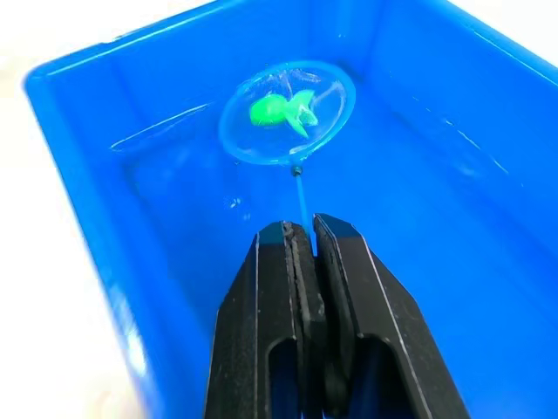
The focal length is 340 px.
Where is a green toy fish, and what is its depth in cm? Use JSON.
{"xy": [272, 109], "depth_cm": 17.9}
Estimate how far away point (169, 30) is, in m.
0.18
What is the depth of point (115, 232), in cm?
12.5
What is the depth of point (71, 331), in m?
0.18
